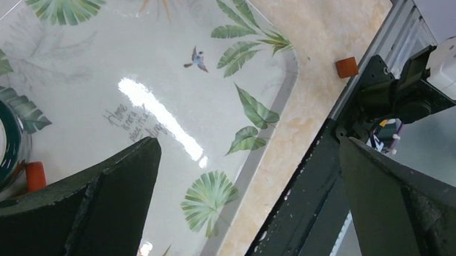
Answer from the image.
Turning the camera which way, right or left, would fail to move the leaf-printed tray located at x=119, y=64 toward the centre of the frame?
Right.
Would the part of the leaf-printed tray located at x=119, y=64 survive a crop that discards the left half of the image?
No.
